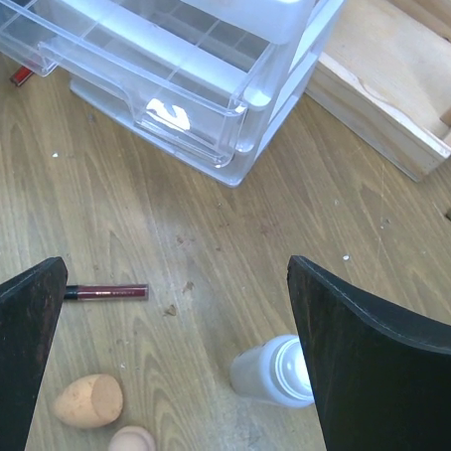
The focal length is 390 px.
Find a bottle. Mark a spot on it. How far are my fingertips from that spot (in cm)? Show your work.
Where the fingertips would meet: at (174, 266), depth: about 14.9 cm
Bottle: at (268, 374), depth: about 23.1 cm
Forward = object depth - fingertip depth = 23.1 - 14.9 = 8.2 cm
Right of the fingertips: about 5.3 cm
Down from the fingertips: about 7.5 cm
Straight-line distance = sqrt(forward^2 + right^2 + down^2) = sqrt(8.2^2 + 5.3^2 + 7.5^2) = 12.3 cm
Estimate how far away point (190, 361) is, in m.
0.353
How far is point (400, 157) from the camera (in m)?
0.437
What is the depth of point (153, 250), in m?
0.393
